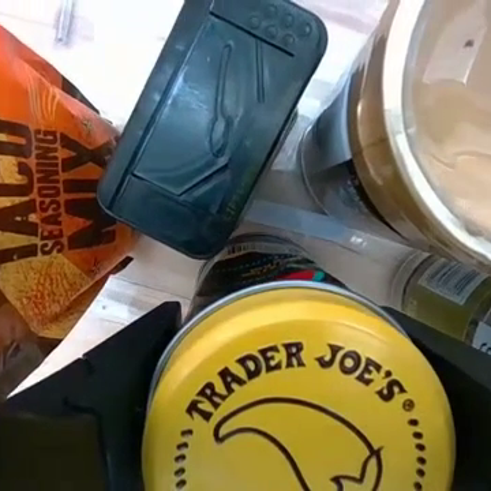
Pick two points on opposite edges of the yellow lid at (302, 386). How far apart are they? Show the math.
True size ≈ 4.3 cm
Opposite edges: (156, 386), (441, 386)
Size in the image = 441 − 156 = 285 px
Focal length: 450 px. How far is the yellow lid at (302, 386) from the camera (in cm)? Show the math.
Depth = focal length × true size / size in the image = 450 × 4.3 / 285 = 6.8 cm
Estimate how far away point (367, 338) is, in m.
0.064
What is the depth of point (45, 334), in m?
0.109
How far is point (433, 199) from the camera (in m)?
0.064
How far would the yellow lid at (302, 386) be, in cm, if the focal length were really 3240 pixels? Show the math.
Depth = focal length × true size / size in the image = 3240 × 4.3 / 285 = 48.9 cm
